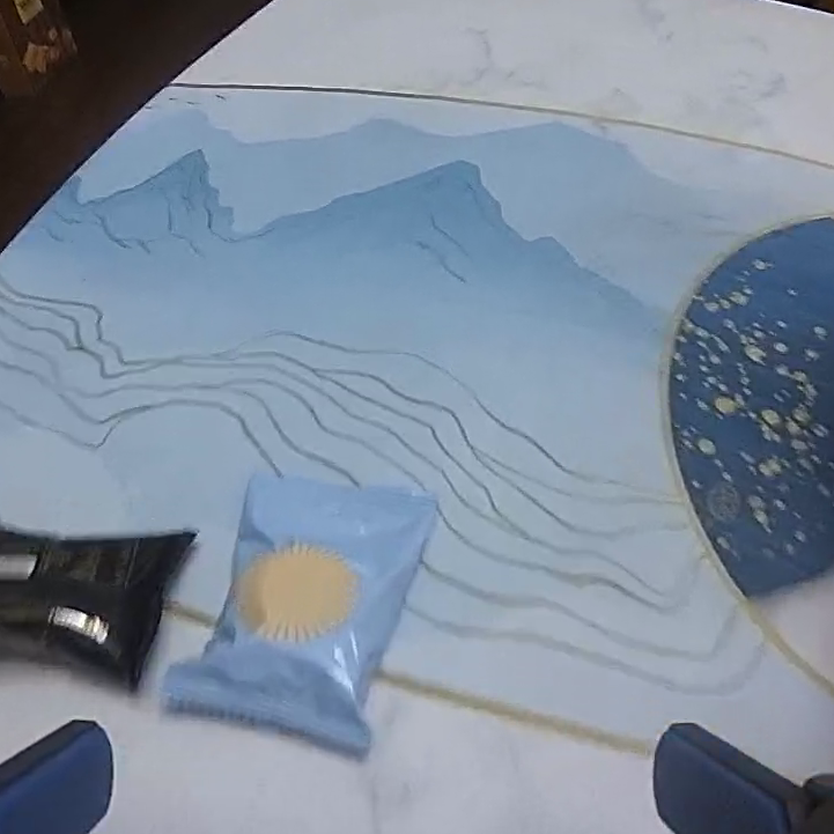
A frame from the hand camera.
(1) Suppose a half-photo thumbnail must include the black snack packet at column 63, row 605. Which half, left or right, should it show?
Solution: left
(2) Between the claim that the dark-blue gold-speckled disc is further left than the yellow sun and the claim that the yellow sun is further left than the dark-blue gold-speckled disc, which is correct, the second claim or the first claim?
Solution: the second claim
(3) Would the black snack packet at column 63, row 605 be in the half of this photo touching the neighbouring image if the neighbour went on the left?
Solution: yes
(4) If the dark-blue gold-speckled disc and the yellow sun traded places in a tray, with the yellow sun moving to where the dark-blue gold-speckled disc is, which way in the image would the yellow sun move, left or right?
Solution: right
